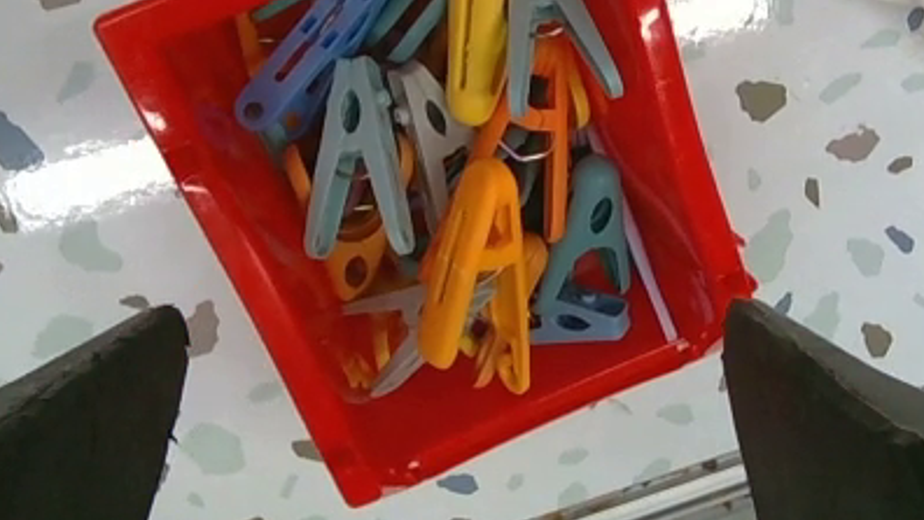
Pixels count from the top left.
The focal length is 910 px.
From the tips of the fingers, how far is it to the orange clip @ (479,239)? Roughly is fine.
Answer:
About 3 inches straight-line.
